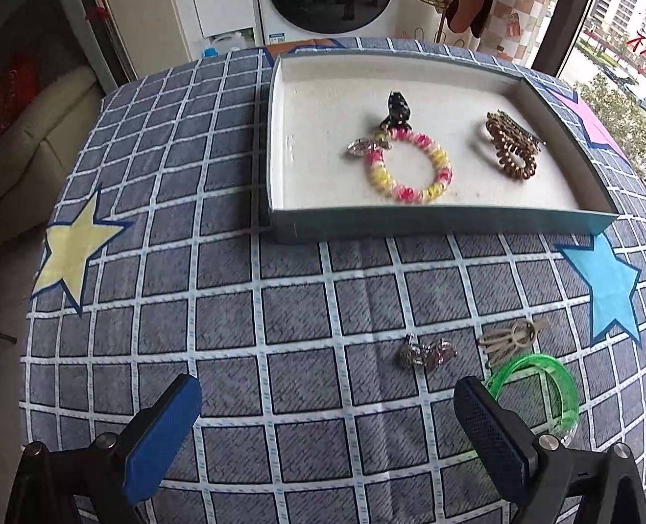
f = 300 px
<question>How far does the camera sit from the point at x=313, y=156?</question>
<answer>I'd estimate 0.22 m.</answer>
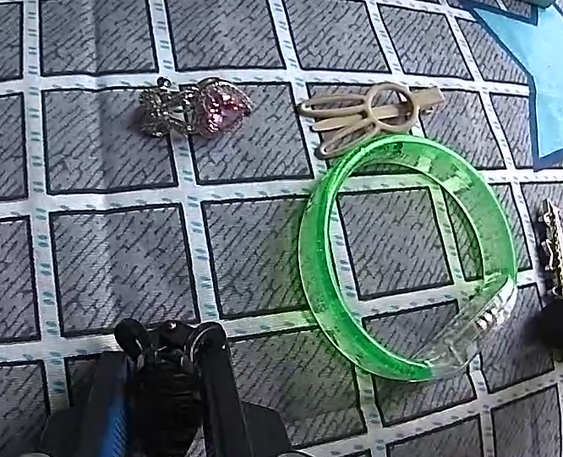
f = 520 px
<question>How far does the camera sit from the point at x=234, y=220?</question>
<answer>I'd estimate 0.15 m.</answer>
